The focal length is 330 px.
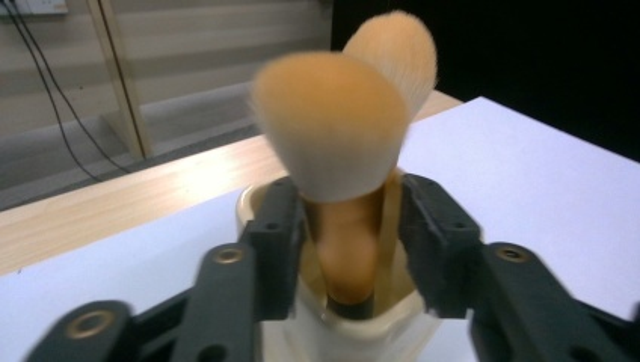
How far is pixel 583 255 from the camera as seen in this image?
0.278 m

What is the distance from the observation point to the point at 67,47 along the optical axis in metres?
1.004

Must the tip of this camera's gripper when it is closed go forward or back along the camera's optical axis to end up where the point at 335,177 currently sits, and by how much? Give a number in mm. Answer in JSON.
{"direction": "back", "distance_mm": 25}

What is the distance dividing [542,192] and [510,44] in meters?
0.702

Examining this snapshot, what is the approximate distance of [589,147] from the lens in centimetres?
43.7

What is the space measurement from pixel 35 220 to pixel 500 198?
425 millimetres

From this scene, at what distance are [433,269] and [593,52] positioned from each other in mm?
929

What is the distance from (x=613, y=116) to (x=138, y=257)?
0.956 m

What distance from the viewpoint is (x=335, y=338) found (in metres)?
0.097

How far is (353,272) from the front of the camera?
11.6 cm

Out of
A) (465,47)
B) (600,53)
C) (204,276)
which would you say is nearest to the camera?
(204,276)

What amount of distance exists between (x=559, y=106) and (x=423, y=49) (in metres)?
0.890

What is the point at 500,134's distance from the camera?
0.437 metres

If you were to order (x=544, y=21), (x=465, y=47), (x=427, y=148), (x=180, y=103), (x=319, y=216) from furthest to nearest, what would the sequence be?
(x=180, y=103)
(x=465, y=47)
(x=544, y=21)
(x=427, y=148)
(x=319, y=216)

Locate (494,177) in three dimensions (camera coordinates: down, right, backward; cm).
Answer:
(-0.4, 19.1, -35.8)

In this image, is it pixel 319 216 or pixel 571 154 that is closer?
pixel 319 216

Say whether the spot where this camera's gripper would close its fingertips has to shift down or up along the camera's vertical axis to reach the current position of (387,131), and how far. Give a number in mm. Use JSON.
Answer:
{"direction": "up", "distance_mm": 20}

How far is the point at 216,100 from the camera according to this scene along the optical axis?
5.222 ft

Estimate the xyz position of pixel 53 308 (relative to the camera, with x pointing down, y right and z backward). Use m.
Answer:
(0.077, -0.162, -0.197)

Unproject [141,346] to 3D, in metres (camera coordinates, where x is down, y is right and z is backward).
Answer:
(0.031, -0.034, -0.061)

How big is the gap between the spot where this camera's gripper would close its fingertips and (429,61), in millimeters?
73

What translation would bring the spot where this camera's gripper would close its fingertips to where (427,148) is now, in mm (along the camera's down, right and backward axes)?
(-46, 119, -277)

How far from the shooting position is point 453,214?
0.081m

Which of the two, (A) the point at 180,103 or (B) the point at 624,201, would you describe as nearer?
(B) the point at 624,201

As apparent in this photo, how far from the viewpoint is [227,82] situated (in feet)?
4.795

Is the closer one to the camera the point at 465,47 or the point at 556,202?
the point at 556,202

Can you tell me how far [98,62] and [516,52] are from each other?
128.1 centimetres
